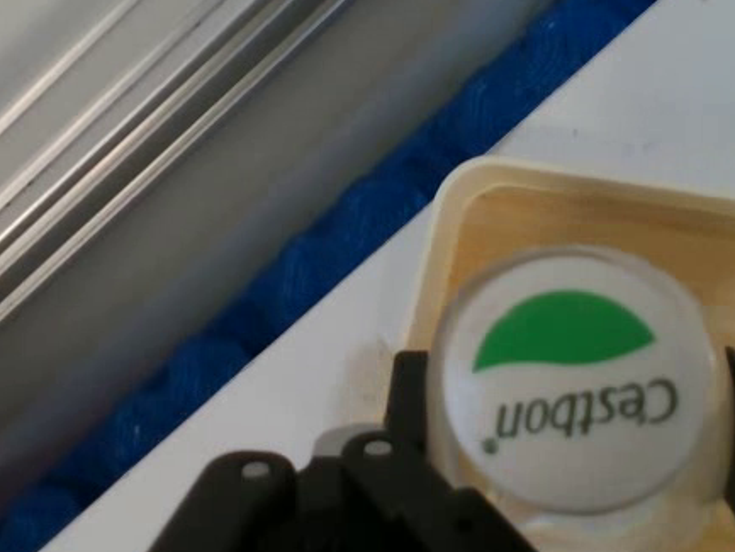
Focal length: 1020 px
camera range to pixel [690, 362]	15.2 cm
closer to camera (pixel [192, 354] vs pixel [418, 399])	Pixel [418, 399]
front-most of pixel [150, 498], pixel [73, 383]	Pixel [150, 498]
